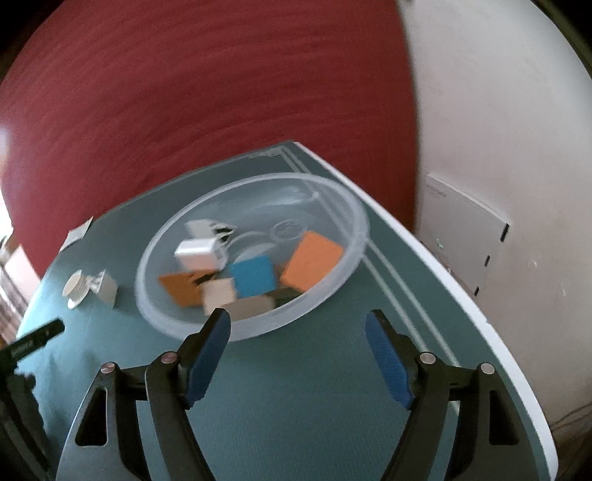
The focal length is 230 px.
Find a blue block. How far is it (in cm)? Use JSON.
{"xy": [254, 274], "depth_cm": 16.2}
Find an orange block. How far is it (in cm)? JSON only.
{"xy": [317, 254], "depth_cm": 15.5}
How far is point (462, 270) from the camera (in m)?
0.687
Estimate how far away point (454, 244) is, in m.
0.701
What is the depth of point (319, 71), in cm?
49.8
